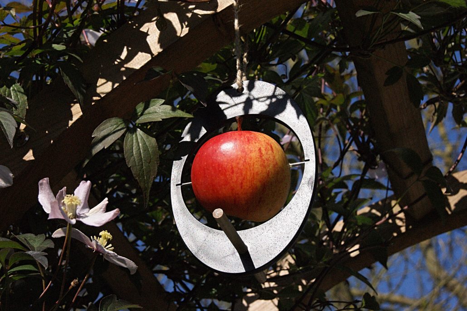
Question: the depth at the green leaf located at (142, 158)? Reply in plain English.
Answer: The green leaf located at (142, 158) sits 23.6 inches from the camera.

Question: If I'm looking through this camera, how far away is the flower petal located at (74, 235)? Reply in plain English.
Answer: The estimated depth of the flower petal located at (74, 235) from the camera is 21.5 inches.

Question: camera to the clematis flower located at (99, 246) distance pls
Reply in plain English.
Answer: The camera sees the clematis flower located at (99, 246) at a depth of 21.4 inches.

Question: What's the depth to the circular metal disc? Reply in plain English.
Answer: In camera coordinates, the circular metal disc has a depth of 23.1 inches.

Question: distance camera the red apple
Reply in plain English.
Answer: Seen from the camera, the red apple lies at a depth of 22.2 inches.

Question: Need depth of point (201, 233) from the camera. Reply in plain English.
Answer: The estimated depth of point (201, 233) from the camera is 24.0 inches.

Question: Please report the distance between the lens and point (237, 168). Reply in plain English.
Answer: Seen from the camera, point (237, 168) lies at a depth of 22.2 inches.

